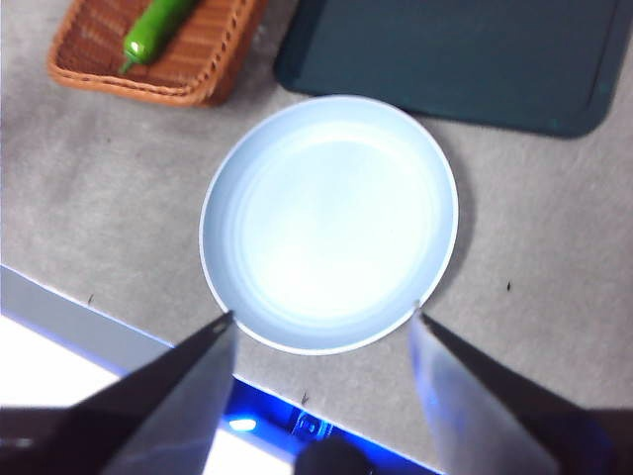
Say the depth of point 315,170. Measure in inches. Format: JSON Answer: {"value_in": 14.6}
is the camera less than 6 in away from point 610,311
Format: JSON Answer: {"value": false}
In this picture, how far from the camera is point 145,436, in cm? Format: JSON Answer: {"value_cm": 7.6}
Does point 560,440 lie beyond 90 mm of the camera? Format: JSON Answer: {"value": false}
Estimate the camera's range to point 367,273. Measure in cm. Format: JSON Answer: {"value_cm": 33.2}
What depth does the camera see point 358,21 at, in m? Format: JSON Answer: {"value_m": 0.394}
